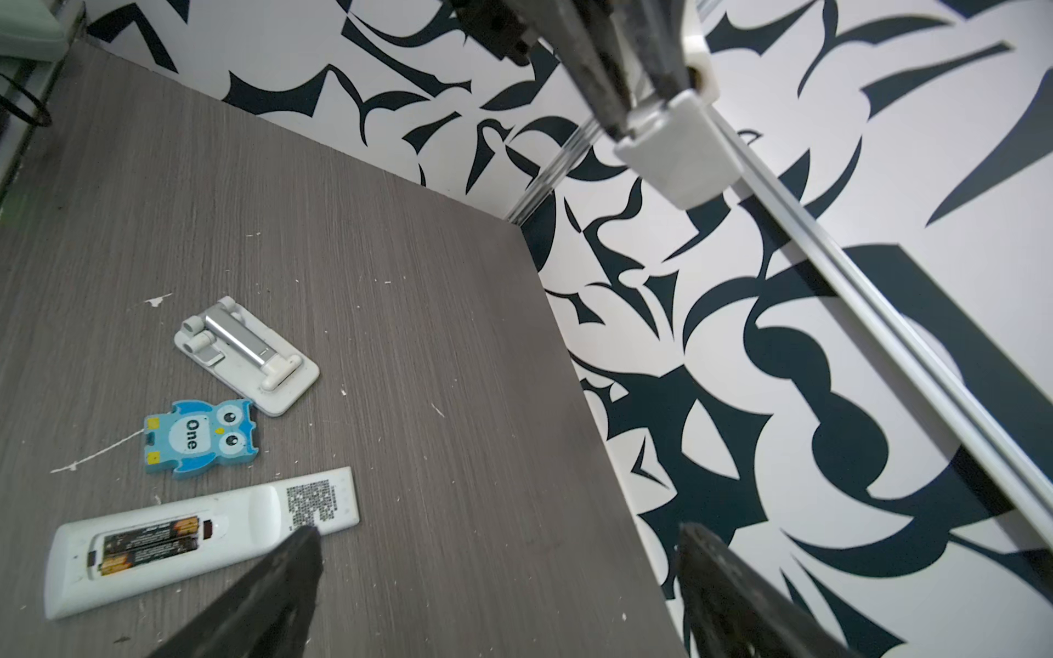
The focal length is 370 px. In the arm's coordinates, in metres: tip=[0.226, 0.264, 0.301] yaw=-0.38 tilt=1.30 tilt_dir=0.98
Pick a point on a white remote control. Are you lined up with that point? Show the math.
White remote control: pixel (122, 554)
Where the gripper would land, going straight down: (255, 652)
Gap right in the image ~ -0.099 m
Gap up in the image ~ 0.041 m
Image right, in the arm's axes = (cos(yaw), sin(yaw)) = (cos(-0.38), sin(-0.38)) = (0.929, -0.371)
Image up, in the arm's axes = (-sin(yaw), cos(yaw)) = (0.371, 0.929)
Move = gap right * image right + gap up * image up = -0.099 * (0.929, -0.371) + 0.041 * (0.371, 0.929) = (-0.077, 0.075) m
Goal = tip + move = (0.226, 0.264) + (-0.077, 0.075) = (0.149, 0.339) m
Distance to move = sqrt((-0.077)**2 + 0.075**2) = 0.107 m
Lined up (within 0.02 m)? 0.107 >= 0.02, so no
